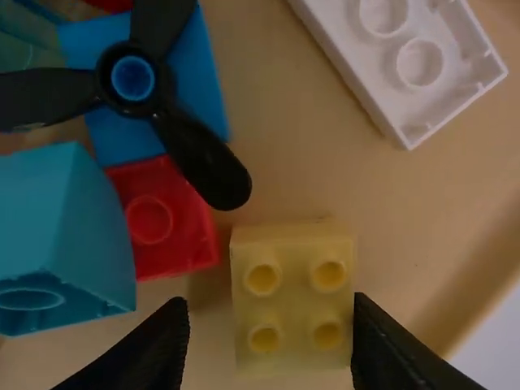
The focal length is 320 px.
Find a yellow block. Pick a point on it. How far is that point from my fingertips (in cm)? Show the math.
Where the fingertips would meet: pixel (268, 313), depth ≈ 9.5 cm
Yellow block: pixel (294, 301), depth ≈ 8.3 cm
Forward = object depth - fingertip depth = 8.3 - 9.5 = -1.2 cm
Right of the fingertips ≈ 0.7 cm
Down from the fingertips ≈ -0.7 cm
Straight-line distance = √(forward² + right² + down²) = √((-1.2)² + 0.7² + (-0.7)²) = 1.6 cm
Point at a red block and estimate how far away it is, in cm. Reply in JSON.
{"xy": [155, 236], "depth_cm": 8.7}
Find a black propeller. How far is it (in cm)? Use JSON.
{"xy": [196, 149], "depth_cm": 7.0}
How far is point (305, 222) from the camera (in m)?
0.100
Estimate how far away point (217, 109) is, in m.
0.075
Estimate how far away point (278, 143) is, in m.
0.095
